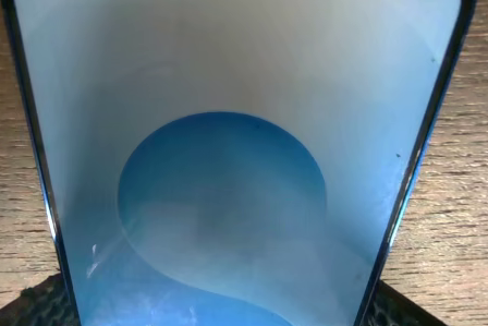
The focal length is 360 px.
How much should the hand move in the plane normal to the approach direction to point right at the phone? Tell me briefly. Slide 2 mm to the right and 57 mm up.
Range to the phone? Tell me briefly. Approximately 62 mm.
